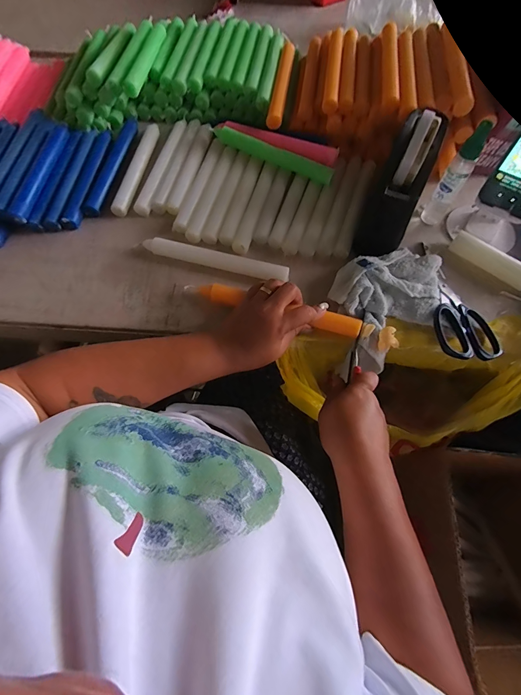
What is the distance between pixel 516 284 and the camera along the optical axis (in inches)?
16.69

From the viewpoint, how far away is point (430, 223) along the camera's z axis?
1.569 feet

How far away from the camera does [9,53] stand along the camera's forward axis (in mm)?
584

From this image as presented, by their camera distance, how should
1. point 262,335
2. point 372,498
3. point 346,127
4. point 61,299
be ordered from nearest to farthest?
1. point 372,498
2. point 262,335
3. point 61,299
4. point 346,127

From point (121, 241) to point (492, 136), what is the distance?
55.2cm

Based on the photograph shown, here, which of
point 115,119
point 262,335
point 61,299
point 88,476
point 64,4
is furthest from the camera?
point 64,4

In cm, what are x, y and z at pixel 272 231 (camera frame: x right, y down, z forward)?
(1.7, -16.1, 45.1)

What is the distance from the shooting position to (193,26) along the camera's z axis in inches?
23.76

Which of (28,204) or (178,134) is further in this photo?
(178,134)

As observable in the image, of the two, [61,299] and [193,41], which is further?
[193,41]

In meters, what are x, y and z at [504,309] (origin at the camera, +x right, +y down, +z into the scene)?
(0.316, -0.049, 0.422)

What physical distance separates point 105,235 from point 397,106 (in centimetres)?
44.8

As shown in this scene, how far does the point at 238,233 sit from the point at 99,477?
356 millimetres

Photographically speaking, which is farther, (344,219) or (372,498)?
(344,219)

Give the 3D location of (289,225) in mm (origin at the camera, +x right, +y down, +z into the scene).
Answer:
(40, -171, 457)

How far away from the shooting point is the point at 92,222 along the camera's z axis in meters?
0.48

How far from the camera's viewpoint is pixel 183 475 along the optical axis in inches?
9.00

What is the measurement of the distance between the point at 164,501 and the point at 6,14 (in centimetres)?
111.6

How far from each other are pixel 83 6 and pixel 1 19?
0.18 m

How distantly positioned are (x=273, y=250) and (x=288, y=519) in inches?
13.74

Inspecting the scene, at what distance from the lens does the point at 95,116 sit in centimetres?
54.2

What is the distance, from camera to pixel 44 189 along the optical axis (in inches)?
18.43

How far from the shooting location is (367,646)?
248 millimetres
